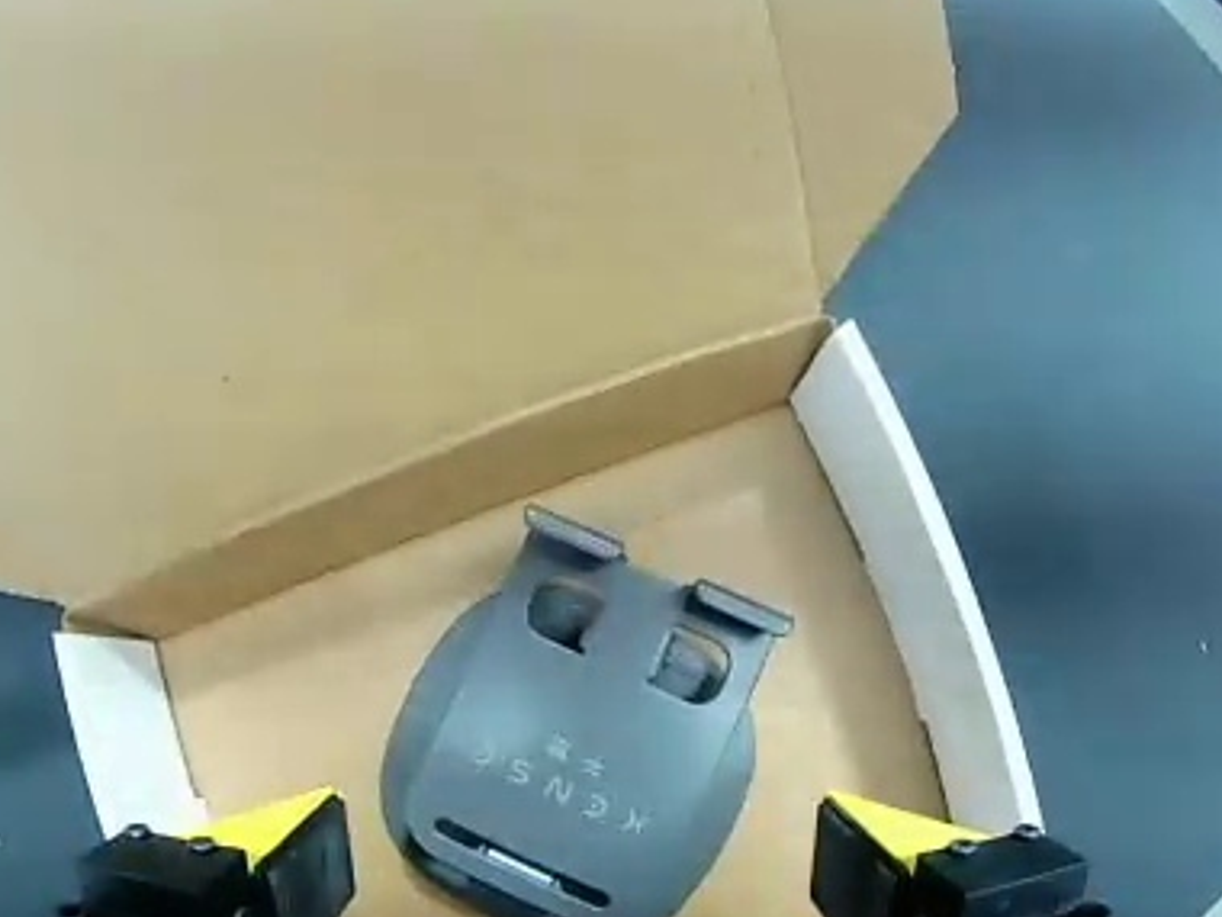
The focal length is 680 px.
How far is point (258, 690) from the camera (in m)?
0.157
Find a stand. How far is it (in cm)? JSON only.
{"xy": [561, 735], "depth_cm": 13.3}
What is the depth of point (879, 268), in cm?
17.1
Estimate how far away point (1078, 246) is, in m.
0.172
